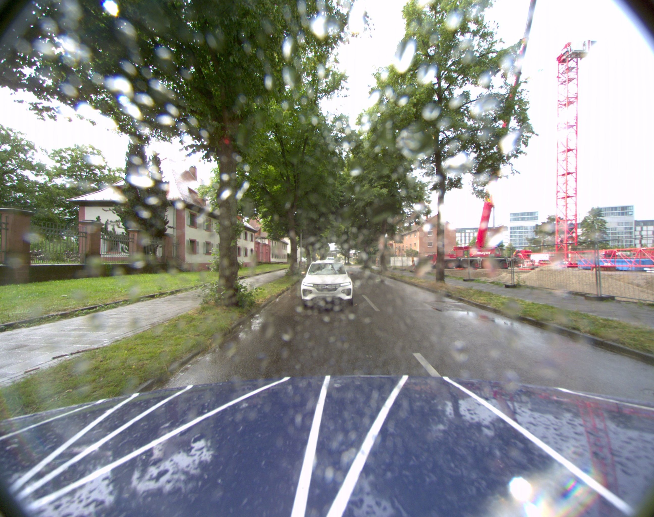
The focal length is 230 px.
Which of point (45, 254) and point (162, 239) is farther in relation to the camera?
point (162, 239)

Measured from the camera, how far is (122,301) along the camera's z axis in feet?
24.2

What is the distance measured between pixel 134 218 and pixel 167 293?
1469cm

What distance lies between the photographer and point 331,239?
6374 cm

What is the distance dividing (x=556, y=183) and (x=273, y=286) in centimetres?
6118

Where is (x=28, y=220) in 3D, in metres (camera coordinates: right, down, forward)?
(-14.95, -2.00, 11.44)

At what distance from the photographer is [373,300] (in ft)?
30.3

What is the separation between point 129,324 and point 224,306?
2131 millimetres

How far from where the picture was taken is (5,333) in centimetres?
445

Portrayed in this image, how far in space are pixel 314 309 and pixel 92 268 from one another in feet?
54.2

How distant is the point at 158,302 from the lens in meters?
8.12

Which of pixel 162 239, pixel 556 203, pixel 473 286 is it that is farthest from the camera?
pixel 556 203

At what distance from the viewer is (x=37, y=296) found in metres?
7.55

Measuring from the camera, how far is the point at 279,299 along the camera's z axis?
9.55 metres

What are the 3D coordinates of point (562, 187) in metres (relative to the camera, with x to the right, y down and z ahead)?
(45.82, -14.39, 44.89)

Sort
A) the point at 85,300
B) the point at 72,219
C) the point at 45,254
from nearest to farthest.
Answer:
the point at 85,300, the point at 45,254, the point at 72,219

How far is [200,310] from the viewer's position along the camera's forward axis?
20.5 feet

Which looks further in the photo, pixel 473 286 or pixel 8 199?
pixel 8 199

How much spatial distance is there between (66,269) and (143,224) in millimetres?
7568

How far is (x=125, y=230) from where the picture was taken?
63.8ft

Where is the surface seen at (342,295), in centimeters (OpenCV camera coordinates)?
(42, 104, 700)

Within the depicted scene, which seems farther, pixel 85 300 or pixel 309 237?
pixel 309 237

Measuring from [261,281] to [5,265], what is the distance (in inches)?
465
